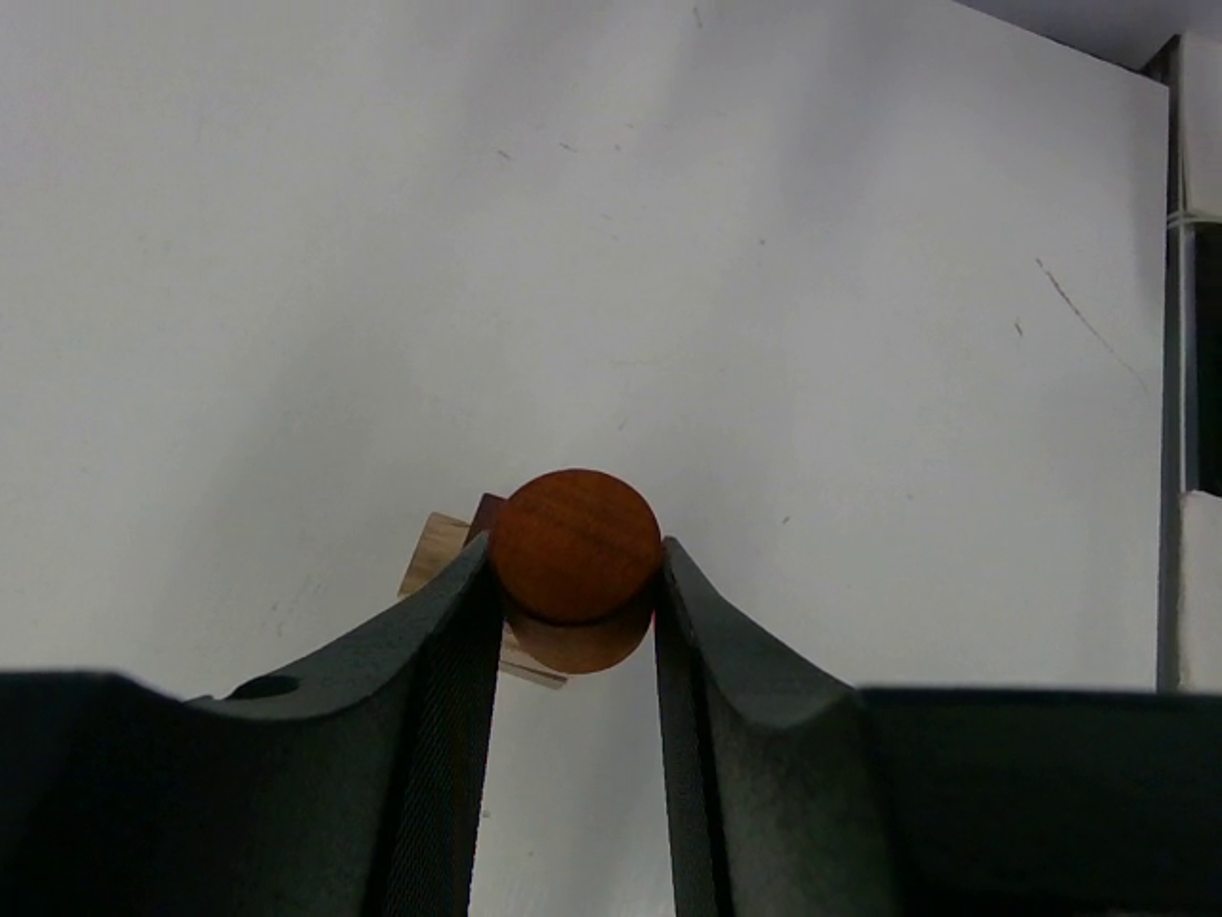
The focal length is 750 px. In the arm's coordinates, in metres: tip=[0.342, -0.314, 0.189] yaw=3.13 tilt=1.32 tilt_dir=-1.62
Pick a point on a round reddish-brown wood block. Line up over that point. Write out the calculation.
Round reddish-brown wood block: at (577, 545)
Going straight down, the gripper lands at: (578, 552)
Offset right in the picture ≈ -0.002 m
Offset up in the picture ≈ -0.006 m
Picture right, in the arm's axes = (cos(yaw), sin(yaw)) = (cos(3.13), sin(3.13)) = (-1.000, 0.012)
Picture up, in the arm's axes = (-sin(yaw), cos(yaw)) = (-0.012, -1.000)
Move = offset right × picture right + offset up × picture up = -0.002 × (-1.000, 0.012) + (-0.006) × (-0.012, -1.000) = (0.002, 0.006) m
Goal = tip + move = (0.342, -0.314) + (0.002, 0.006) = (0.344, -0.308) m
Distance to move = √(0.002² + 0.006²) = 0.006 m
Lined up already (within 0.02 m)? 0.006 < 0.02, so yes
